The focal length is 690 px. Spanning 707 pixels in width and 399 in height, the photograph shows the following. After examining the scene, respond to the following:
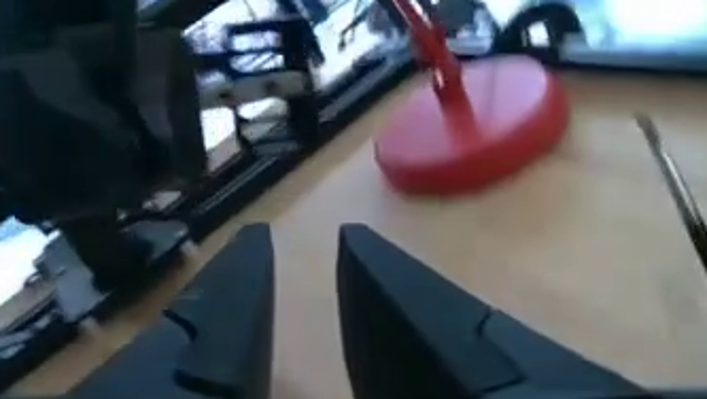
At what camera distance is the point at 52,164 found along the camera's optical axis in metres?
0.217

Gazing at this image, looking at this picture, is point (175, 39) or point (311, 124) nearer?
point (175, 39)

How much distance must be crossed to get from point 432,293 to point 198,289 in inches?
1.07

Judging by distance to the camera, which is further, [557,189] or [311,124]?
[557,189]

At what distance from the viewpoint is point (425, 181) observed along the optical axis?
1.673 ft

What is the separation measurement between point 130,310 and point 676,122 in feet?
1.413

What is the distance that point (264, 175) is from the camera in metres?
0.649

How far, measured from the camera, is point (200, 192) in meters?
0.662

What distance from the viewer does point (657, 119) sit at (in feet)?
1.561

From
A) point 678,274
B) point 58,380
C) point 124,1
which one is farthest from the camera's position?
point 58,380

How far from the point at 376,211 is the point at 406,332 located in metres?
0.459

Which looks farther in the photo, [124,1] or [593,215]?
[593,215]

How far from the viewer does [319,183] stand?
0.613m

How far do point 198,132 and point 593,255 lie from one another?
24.9cm

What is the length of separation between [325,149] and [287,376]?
27.7 centimetres

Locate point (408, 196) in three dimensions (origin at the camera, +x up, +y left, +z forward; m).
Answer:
(0.003, -0.039, 0.533)

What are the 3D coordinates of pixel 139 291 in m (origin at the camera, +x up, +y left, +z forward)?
(-0.081, 0.189, 0.594)

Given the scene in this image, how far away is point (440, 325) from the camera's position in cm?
7.6

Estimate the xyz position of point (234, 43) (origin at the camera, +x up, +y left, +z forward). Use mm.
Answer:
(64, 49, 274)

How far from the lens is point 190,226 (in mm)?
620

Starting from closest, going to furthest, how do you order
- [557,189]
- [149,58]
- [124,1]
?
[149,58] < [124,1] < [557,189]

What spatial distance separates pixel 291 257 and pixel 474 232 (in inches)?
5.72

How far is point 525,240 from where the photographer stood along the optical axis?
1.434 feet
